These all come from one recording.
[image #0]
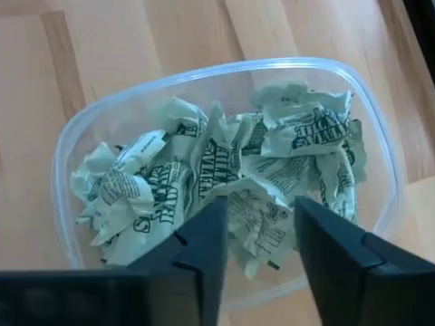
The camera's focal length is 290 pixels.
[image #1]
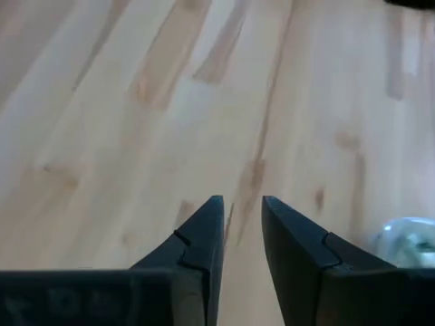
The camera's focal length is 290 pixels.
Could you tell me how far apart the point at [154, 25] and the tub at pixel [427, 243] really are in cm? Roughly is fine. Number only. 35
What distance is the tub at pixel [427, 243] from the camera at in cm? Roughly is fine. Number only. 25
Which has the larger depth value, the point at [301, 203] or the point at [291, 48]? point at [291, 48]
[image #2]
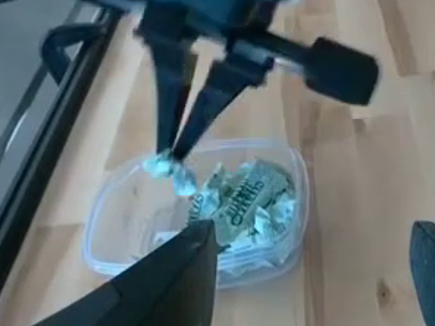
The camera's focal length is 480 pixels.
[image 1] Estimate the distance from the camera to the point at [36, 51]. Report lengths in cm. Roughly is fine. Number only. 29
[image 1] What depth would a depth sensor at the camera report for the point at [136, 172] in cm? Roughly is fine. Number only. 26
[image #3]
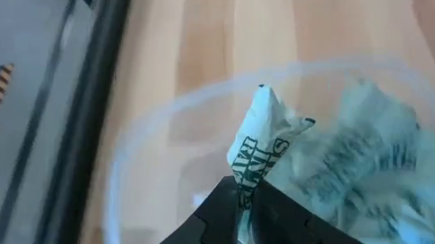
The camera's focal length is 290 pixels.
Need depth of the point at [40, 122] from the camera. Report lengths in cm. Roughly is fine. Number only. 151
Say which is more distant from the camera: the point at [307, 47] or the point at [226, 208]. point at [307, 47]
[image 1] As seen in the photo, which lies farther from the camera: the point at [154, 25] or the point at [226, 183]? point at [154, 25]
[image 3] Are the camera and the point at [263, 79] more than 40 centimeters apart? Nope
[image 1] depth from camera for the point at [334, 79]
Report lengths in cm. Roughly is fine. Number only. 36
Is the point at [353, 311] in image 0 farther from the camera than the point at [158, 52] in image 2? Nope
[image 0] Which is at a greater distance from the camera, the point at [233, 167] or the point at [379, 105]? point at [379, 105]
